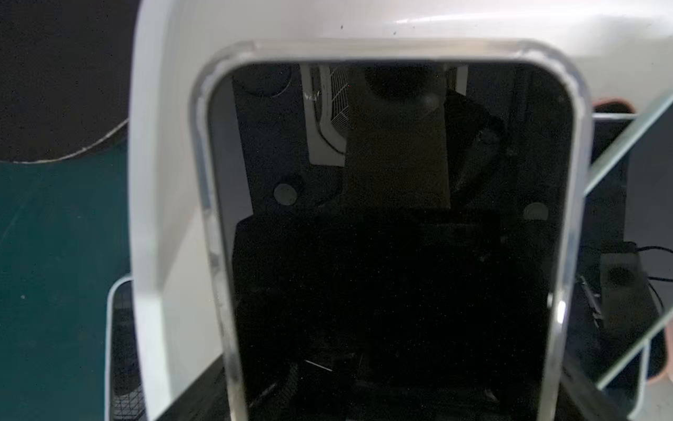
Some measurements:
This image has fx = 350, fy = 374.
So how far away from us is the spot at pixel (133, 106) in this picture? No need to be exact. Write numbers in words.
five inches
So how far away from us is the spot at pixel (227, 193) in this picture? No need to be exact. Write numbers in words.
three inches
So how far away from us is the spot at pixel (139, 176) in this picture? No need to be exact. Write numbers in words.
five inches
So how far away from us is the spot at pixel (9, 37) in this picture? No need to be exact. Write numbers in words.
seven inches
